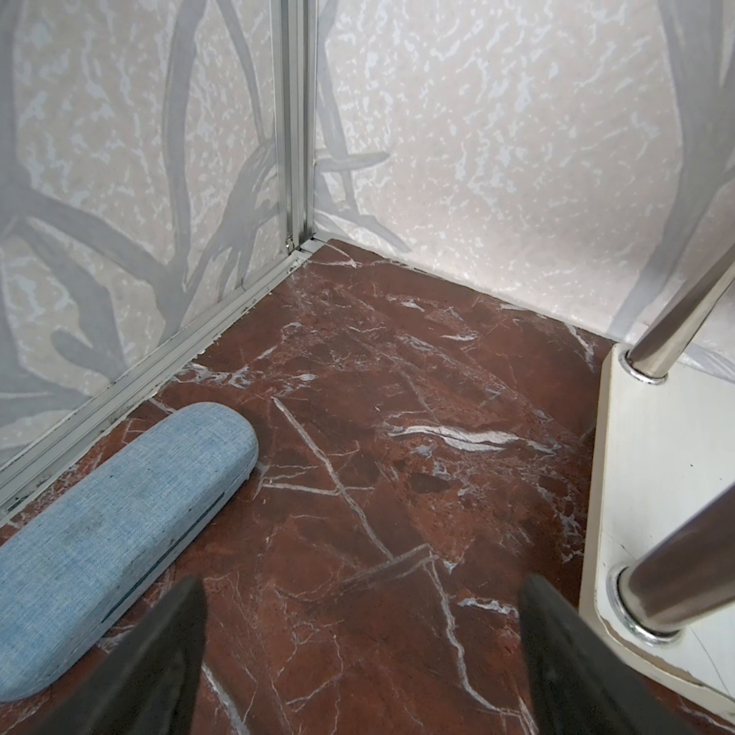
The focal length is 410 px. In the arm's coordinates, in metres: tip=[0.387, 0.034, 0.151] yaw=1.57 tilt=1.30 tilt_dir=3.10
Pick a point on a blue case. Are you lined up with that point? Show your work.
Blue case: at (56, 585)
Spot straight below the gripper: (324, 729)
Offset right in the picture ≈ -0.124 m
Offset up in the picture ≈ 0.041 m
Picture right, in the arm's axes = (cos(yaw), sin(yaw)) = (cos(1.57), sin(1.57)) = (0.001, 1.000)
Picture up, in the arm's axes = (-sin(yaw), cos(yaw)) = (-1.000, 0.001)
Move = offset right * picture right + offset up * picture up = -0.124 * (0.001, 1.000) + 0.041 * (-1.000, 0.001) = (-0.041, -0.124) m
Goal = tip + move = (0.387, 0.034) + (-0.041, -0.124) = (0.346, -0.090) m
Length of the move = sqrt((-0.041)^2 + (-0.124)^2) = 0.131 m
Lined up (within 0.02 m)? 0.131 >= 0.02, so no
